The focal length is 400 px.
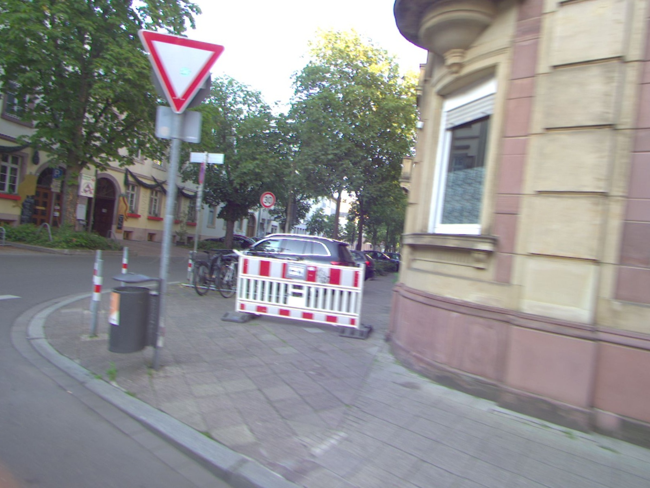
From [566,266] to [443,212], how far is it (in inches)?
75.4

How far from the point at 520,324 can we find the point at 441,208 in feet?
6.65

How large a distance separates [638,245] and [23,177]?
81.6 ft

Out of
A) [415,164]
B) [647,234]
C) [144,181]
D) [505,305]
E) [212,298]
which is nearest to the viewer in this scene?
[647,234]

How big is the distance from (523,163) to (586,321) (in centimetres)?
165

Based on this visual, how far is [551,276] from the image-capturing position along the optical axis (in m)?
3.81

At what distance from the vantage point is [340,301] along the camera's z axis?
990cm

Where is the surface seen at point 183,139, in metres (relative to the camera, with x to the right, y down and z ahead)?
(-1.47, -1.04, 4.27)

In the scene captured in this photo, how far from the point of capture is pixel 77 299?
7.60 m

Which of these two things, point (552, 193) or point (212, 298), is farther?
point (212, 298)

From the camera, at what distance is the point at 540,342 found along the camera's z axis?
149 inches

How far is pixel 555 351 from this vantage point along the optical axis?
3.69 meters

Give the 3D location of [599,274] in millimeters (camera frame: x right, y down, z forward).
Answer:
(2555, 275, 3617)

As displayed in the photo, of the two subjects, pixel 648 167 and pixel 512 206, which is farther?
pixel 512 206

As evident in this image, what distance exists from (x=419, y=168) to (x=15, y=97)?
18.0m

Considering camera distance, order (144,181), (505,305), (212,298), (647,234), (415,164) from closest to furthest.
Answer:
(647,234) < (505,305) < (415,164) < (212,298) < (144,181)

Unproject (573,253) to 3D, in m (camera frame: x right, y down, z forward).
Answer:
(2.37, 0.08, 3.71)

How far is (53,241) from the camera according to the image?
15.8m

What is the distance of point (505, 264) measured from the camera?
422 cm

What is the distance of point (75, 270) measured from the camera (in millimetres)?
11337

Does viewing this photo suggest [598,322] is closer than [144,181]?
Yes

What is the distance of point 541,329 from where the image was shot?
3780mm

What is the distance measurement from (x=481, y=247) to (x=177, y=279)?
1028 cm
